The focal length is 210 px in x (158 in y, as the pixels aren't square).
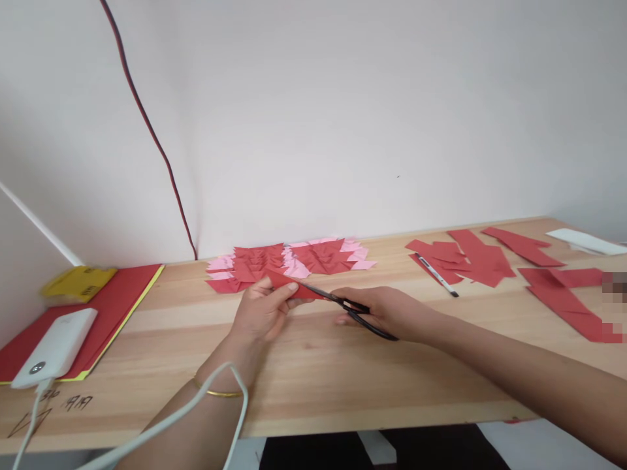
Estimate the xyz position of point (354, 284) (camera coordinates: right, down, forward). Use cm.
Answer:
(7.5, 12.8, 41.3)

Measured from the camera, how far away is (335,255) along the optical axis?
46.8 centimetres

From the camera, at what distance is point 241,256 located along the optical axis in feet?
1.57

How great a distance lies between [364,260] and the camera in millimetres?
462

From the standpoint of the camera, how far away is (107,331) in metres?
0.35

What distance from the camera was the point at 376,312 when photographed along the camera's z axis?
273 millimetres

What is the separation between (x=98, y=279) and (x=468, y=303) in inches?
31.40

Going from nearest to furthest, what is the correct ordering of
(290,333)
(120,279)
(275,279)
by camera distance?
(275,279)
(290,333)
(120,279)

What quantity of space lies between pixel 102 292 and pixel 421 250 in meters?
0.76

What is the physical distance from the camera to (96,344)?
0.33 meters

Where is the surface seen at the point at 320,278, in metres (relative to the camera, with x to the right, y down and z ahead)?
(0.012, 0.120, 0.431)

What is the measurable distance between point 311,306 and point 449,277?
0.26m

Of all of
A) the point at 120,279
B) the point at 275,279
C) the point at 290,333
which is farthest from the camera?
the point at 120,279

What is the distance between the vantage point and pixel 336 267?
44.9cm

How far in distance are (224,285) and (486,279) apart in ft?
1.63

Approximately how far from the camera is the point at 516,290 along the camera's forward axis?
396mm

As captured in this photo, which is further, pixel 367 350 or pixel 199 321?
pixel 199 321

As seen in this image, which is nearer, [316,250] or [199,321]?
[199,321]

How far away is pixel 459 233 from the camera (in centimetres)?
54.1

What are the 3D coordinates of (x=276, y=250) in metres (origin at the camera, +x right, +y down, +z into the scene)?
(-0.091, 0.050, 0.489)

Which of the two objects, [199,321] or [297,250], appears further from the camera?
[297,250]

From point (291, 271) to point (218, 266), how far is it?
183mm

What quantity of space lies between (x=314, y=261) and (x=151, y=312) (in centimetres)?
36.7
